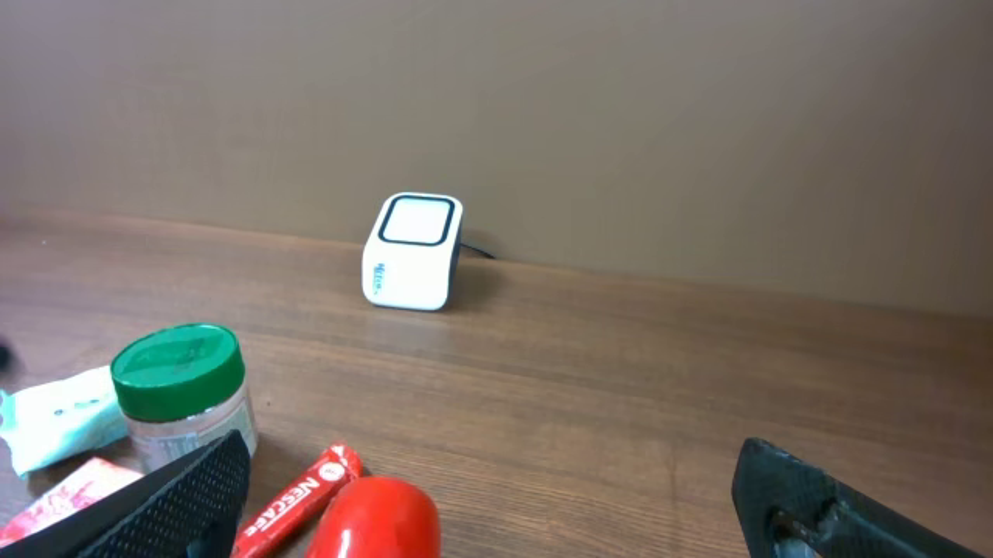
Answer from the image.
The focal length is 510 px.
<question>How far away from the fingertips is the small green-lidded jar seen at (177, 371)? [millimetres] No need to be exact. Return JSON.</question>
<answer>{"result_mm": 250}</answer>
